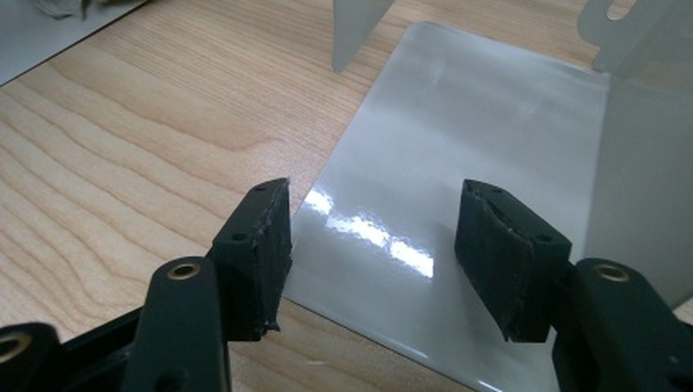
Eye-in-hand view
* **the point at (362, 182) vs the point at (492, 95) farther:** point at (492, 95)
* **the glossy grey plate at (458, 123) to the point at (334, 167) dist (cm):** 5
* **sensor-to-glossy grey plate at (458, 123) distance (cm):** 14
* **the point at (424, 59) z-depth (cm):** 15
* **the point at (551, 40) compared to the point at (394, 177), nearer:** point at (394, 177)
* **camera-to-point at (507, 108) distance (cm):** 14
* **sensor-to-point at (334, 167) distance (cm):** 12
